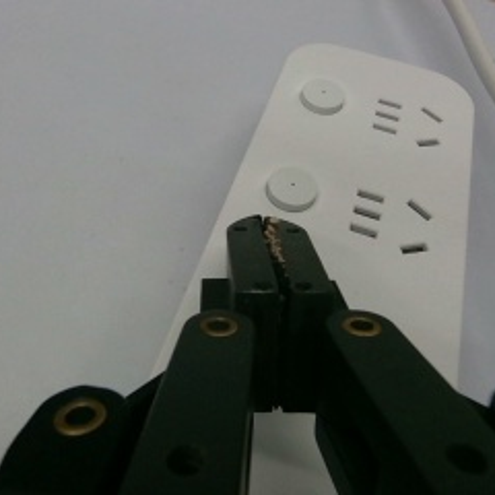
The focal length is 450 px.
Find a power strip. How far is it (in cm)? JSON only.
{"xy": [357, 166], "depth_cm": 13.6}
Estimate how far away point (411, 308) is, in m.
0.112
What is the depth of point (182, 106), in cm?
18.9
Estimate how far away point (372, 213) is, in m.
0.128
